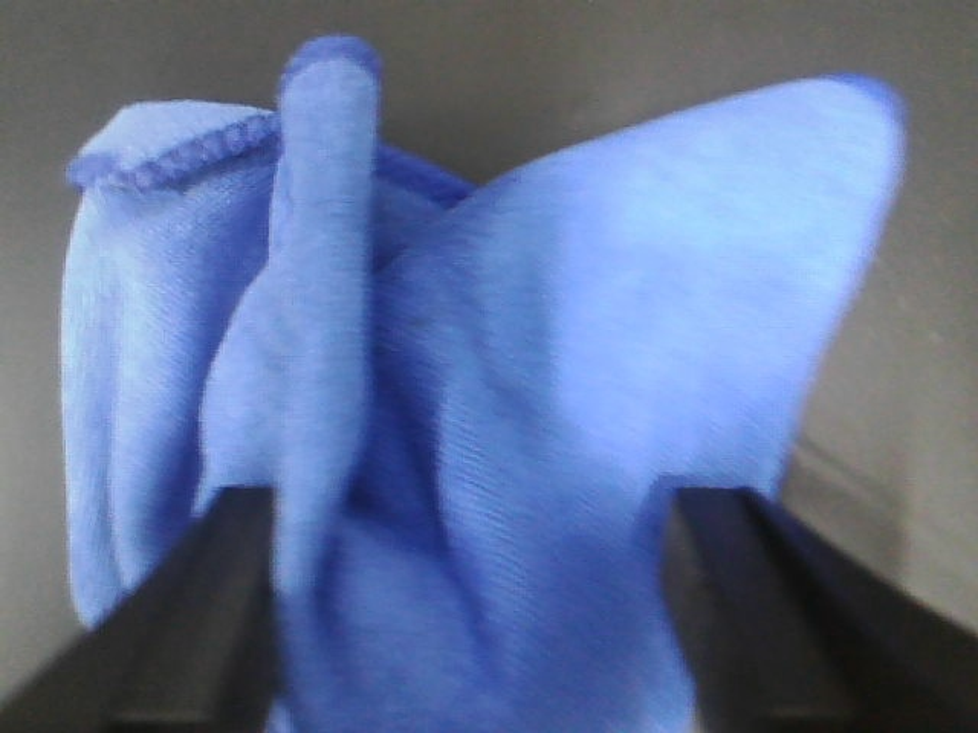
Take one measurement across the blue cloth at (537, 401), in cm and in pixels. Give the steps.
Physical span ≈ 12.7 cm
Edges: (63, 364), (797, 422)
Span in pixels = √((797 − 63)² + (422 − 364)²) = 736 px
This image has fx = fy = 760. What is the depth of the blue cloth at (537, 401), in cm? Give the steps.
Distance from the camera = focal length × physical span ÷ span in pixels = 760 × 12.7 ÷ 736 = 13.1 cm
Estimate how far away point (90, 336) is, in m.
0.13
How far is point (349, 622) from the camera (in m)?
0.12
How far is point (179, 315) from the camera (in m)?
0.13
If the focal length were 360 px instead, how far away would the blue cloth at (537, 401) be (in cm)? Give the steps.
Distance from the camera = focal length × physical span ÷ span in pixels = 360 × 12.7 ÷ 736 = 6.2 cm
